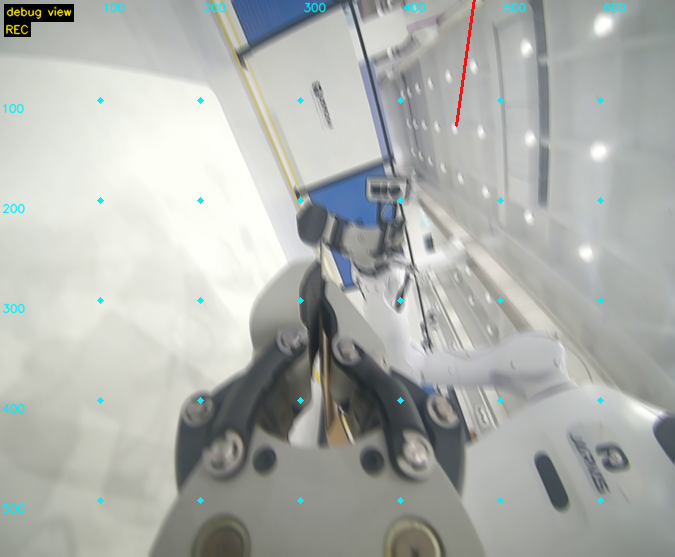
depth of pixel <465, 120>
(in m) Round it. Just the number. 5.4
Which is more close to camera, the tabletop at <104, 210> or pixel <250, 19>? tabletop at <104, 210>
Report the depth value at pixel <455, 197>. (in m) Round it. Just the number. 6.5
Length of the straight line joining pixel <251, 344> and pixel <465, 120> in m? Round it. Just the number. 7.0
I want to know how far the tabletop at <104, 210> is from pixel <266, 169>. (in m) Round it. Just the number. 2.4
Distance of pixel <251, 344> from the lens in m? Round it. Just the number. 0.4
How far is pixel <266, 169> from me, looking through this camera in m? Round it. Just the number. 2.4
